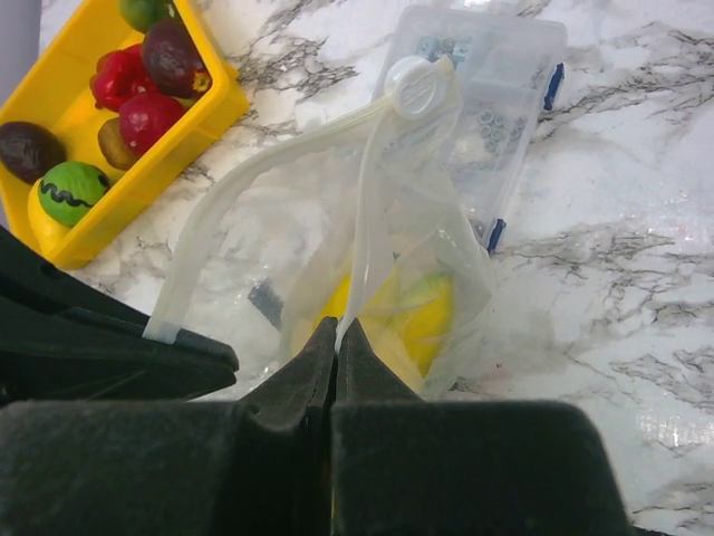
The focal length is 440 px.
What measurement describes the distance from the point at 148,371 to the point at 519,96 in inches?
12.78

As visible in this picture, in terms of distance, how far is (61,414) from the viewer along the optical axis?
3.4 centimetres

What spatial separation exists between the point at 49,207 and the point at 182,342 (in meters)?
0.44

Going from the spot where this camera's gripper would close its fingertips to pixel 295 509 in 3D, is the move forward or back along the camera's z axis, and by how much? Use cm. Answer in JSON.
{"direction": "back", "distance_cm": 8.8}

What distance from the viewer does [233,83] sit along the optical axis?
454mm

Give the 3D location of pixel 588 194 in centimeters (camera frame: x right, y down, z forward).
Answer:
(17.7, -5.8, 33.6)

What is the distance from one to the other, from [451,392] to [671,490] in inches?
6.49

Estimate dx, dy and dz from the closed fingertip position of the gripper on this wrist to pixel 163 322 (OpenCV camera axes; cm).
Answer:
(-7.5, 0.2, 3.1)

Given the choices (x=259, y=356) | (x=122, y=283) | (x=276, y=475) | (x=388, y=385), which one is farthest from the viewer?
(x=122, y=283)

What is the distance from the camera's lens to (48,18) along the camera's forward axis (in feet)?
2.16

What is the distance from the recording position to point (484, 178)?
1.205 ft

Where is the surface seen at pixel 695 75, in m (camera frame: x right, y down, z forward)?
(0.241, -0.140, 0.311)

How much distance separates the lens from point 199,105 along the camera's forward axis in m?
0.43

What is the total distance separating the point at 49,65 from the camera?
557 mm

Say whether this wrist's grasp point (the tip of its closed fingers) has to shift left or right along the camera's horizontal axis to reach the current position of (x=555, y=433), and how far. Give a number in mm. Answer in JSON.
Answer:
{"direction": "right", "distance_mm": 21}

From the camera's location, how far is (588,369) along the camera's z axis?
0.33 metres

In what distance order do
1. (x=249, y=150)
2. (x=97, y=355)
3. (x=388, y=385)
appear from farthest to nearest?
1. (x=249, y=150)
2. (x=97, y=355)
3. (x=388, y=385)

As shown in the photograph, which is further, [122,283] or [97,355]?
[122,283]

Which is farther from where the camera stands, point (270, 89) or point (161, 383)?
point (270, 89)

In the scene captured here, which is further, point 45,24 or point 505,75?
point 45,24

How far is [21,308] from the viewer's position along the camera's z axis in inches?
5.84

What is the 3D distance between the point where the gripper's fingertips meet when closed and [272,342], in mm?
310

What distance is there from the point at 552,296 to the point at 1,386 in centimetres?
33.9

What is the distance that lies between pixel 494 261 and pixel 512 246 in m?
0.02

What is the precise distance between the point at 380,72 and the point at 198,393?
1.125 feet

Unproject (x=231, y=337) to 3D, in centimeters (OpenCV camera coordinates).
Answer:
(-13.5, 7.1, 46.0)

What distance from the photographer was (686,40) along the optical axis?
314 millimetres
